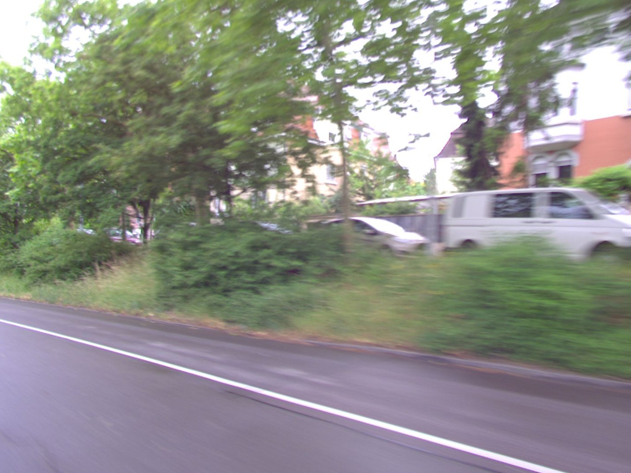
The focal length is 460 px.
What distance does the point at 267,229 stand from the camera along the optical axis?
12471 mm

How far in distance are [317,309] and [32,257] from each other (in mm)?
18168

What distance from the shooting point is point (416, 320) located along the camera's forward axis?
8154 millimetres

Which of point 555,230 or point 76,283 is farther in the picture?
point 76,283

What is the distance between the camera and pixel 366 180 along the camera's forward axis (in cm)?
3640

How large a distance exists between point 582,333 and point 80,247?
20.2 meters

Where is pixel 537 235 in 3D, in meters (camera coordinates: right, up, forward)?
(4.80, 0.03, 9.72)

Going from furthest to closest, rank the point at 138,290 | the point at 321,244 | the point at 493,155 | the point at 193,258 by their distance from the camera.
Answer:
the point at 493,155 → the point at 138,290 → the point at 193,258 → the point at 321,244

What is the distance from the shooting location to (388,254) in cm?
1149

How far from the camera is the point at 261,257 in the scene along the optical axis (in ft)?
37.0

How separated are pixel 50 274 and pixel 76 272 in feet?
9.62

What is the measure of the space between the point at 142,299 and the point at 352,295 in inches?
310

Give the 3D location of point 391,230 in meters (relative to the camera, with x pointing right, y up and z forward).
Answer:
(1.92, 0.14, 11.51)

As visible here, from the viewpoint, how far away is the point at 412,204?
70.7ft

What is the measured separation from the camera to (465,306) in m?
7.36

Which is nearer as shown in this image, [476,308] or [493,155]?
[476,308]

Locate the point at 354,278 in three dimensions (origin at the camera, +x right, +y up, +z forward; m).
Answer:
(0.93, -0.97, 10.85)

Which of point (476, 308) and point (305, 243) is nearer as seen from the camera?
point (476, 308)

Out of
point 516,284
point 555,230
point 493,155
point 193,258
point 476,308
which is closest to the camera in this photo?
point 516,284

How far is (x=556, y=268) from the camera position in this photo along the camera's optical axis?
20.0 ft

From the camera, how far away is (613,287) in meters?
6.23

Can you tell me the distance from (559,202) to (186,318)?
32.2ft

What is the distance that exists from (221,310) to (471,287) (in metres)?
6.34
